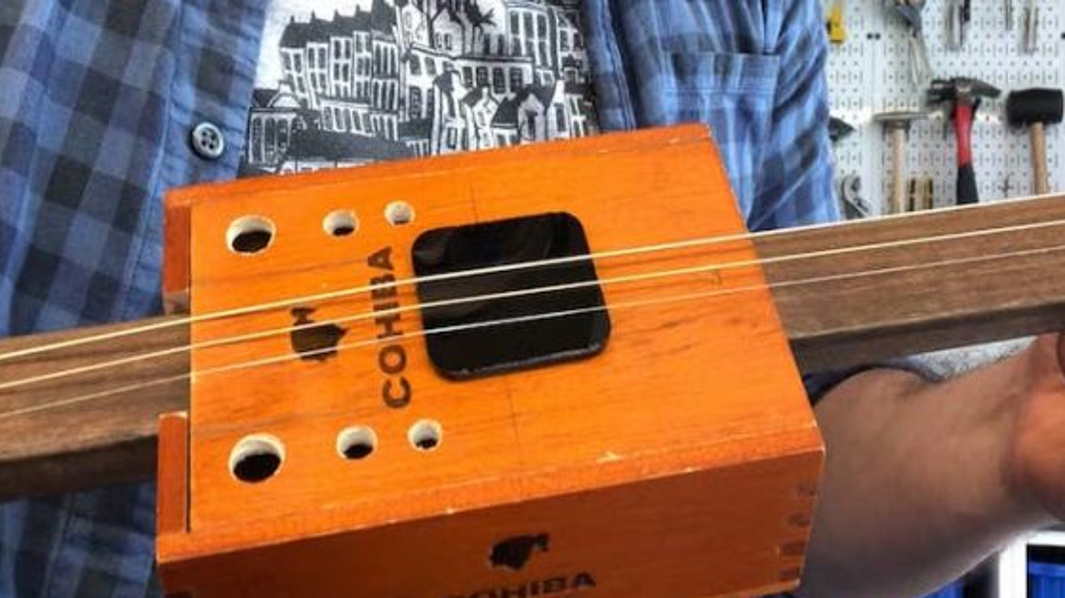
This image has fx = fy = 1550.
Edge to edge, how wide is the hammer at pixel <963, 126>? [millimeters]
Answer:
109
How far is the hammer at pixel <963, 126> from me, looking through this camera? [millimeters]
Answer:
3244
